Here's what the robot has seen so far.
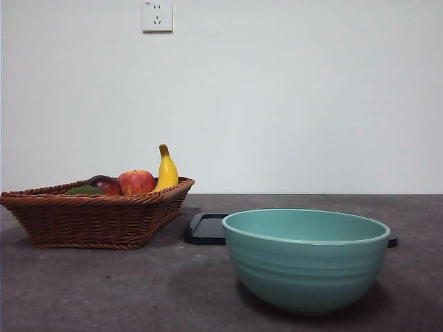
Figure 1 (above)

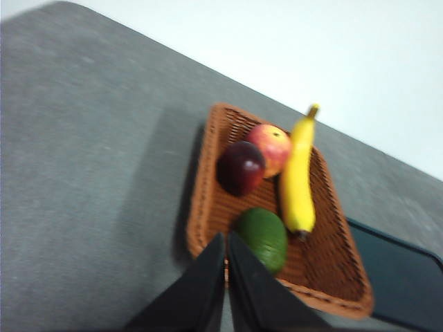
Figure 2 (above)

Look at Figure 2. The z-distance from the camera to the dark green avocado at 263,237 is 29.9cm.
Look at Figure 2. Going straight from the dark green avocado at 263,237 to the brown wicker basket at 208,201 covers 6.3cm.
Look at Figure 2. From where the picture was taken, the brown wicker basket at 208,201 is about 30.3cm away.
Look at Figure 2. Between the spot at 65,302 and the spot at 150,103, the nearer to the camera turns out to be the spot at 65,302.
